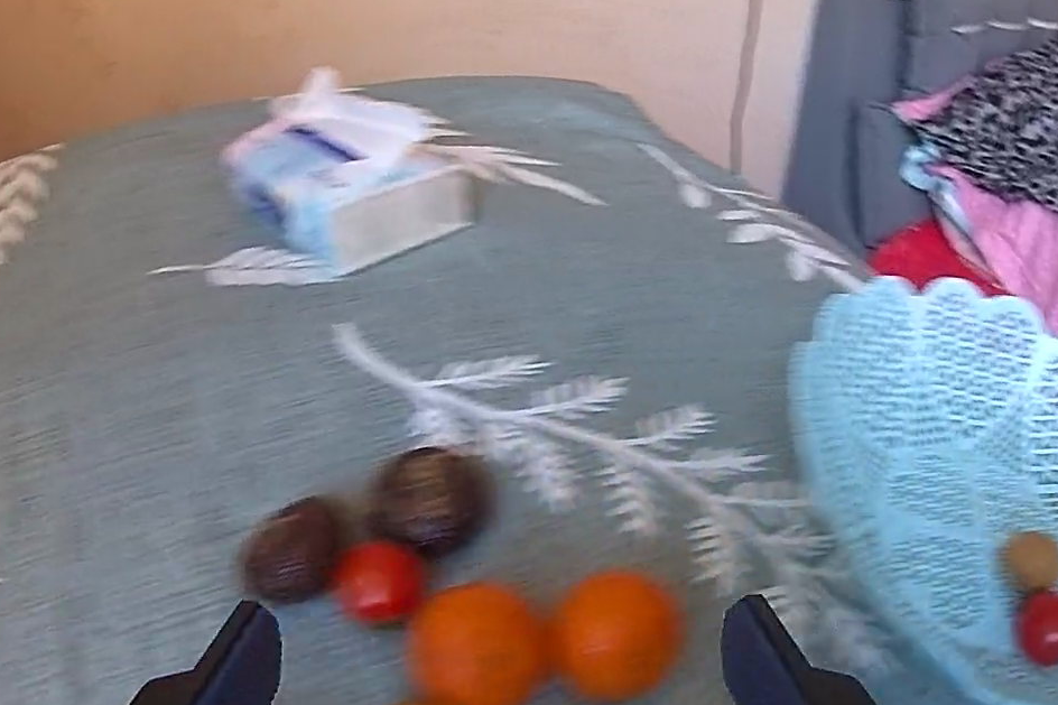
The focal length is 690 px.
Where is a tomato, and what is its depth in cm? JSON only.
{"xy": [380, 582], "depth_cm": 20.4}
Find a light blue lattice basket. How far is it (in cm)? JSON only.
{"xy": [946, 425], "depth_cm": 27.6}
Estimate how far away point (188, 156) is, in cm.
43.0
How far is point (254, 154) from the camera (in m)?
0.370
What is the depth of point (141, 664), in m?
0.193
